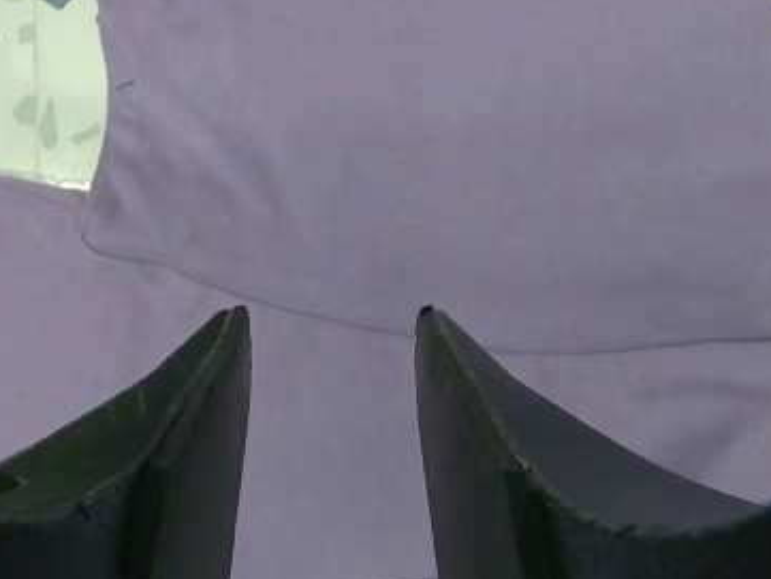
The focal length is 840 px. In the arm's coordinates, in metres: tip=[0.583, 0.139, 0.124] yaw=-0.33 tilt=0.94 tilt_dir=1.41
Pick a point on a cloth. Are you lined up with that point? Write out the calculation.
Cloth: at (507, 103)
Going straight down, the gripper lands at: (408, 304)
Gap right in the image ≈ 0.029 m
Gap up in the image ≈ 0.058 m
Image right, in the arm's axes = (cos(yaw), sin(yaw)) = (cos(-0.33), sin(-0.33)) = (0.946, -0.324)
Image up, in the arm's axes = (-sin(yaw), cos(yaw)) = (0.324, 0.946)
Move = gap right · image right + gap up · image up = 0.029 · (0.946, -0.324) + 0.058 · (0.324, 0.946) = (0.046, 0.045) m
Target = tip + move = (0.583, 0.139) + (0.046, 0.045) = (0.629, 0.184) m
Length of the move = √(0.046² + 0.045²) = 0.064 m
Lined up (within 0.02 m)? 0.064 ≥ 0.02, so no
